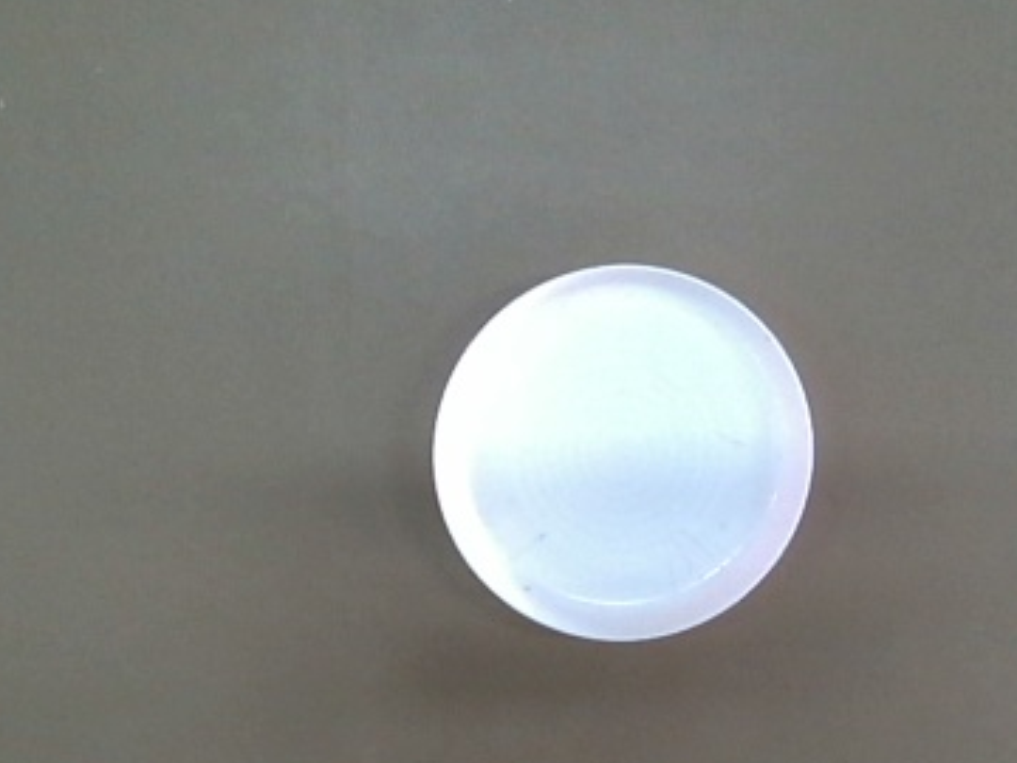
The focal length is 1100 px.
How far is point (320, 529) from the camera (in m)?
0.555
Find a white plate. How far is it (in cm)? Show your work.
Location: (622, 447)
Edges: (490, 586), (755, 320)
Size in the image = √((755 - 490)² + (586 - 320)²) = 375 px
True size ≈ 18.3 cm
Depth = focal length · true size / size in the image = 1100 · 18.3 / 375 = 53.7 cm
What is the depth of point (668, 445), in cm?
54.5
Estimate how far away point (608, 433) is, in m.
0.544
